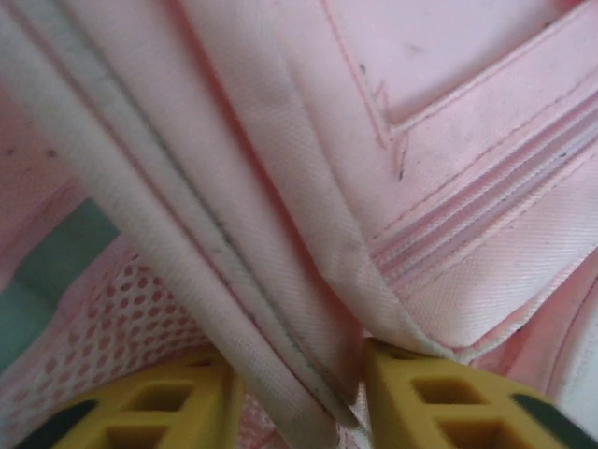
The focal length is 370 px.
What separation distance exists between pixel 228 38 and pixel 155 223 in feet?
0.114

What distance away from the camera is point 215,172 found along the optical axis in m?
0.066

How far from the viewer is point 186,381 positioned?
2.81 inches

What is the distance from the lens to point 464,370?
7.2 centimetres

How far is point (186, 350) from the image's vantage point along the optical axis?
83mm

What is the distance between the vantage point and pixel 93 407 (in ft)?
0.206

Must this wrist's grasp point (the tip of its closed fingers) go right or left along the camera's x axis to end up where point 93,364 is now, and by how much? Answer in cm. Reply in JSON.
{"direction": "left", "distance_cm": 4.2}

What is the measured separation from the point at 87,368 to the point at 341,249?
0.056 meters

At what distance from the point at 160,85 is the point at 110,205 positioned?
0.021 m

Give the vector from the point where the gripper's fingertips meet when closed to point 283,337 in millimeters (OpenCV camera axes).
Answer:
(-4, -11, -17)

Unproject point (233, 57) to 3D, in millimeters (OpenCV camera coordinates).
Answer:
(-11, -30, 66)

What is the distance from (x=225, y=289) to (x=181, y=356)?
2.3 centimetres

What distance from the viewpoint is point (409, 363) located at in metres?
0.076

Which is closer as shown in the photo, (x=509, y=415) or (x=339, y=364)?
(x=509, y=415)

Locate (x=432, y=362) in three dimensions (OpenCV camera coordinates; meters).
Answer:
(0.028, 0.029, 0.076)

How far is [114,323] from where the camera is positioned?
7.4cm

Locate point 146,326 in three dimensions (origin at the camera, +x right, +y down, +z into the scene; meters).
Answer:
(-0.031, 0.021, 0.077)

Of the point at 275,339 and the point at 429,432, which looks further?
the point at 275,339

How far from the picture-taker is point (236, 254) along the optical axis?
0.230 feet

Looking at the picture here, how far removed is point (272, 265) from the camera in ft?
0.240

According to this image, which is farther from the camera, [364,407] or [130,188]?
[364,407]

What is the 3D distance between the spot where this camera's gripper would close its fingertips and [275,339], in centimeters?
2.2

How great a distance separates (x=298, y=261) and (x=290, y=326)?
14 millimetres
